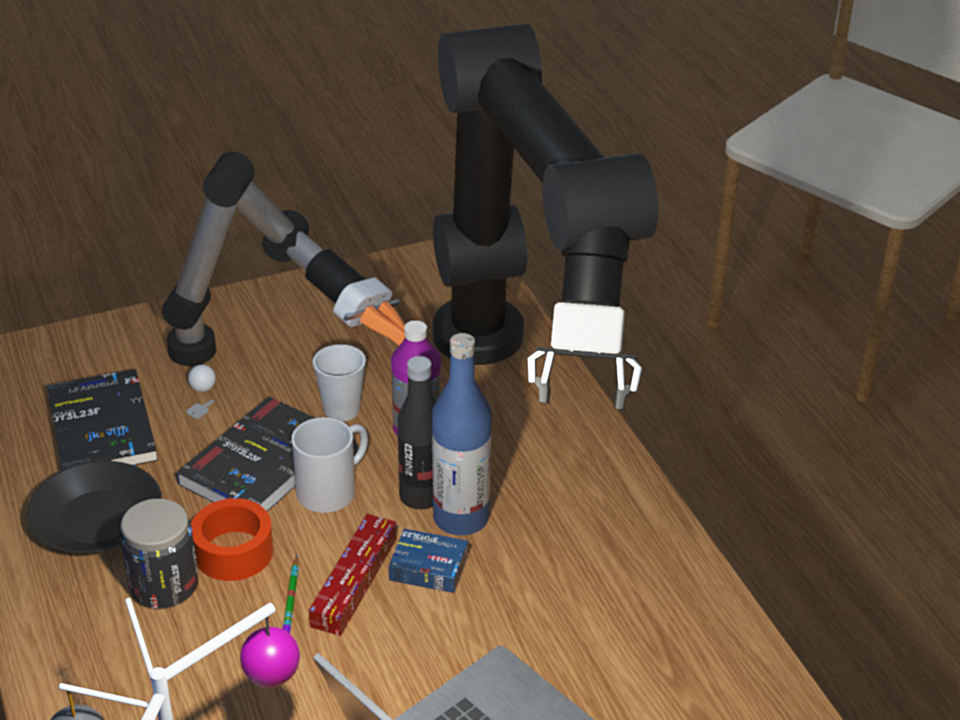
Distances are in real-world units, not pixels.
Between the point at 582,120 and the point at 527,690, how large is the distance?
2.563 m

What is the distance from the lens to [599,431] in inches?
93.50

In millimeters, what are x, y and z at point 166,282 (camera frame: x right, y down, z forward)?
(-711, -176, 3739)

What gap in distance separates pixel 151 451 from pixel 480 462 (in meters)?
0.488

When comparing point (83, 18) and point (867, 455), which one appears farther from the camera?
point (83, 18)

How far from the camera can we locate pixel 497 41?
2168 millimetres

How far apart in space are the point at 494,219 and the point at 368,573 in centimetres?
55.5

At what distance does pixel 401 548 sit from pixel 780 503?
49.45 inches

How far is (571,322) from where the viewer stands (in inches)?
79.54

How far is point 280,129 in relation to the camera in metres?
4.269

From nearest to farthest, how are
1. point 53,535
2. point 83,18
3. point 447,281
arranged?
point 53,535, point 447,281, point 83,18

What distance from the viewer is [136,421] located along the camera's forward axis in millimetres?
2351

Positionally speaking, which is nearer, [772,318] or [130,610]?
[130,610]

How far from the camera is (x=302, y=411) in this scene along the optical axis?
7.878 feet

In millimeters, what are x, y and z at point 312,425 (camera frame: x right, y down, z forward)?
(-227, 89, 2238)

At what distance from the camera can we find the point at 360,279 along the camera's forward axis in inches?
94.79

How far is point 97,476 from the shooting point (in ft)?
7.439

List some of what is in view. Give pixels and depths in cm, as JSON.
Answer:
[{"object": "mug", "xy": [326, 463], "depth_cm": 218.2}]
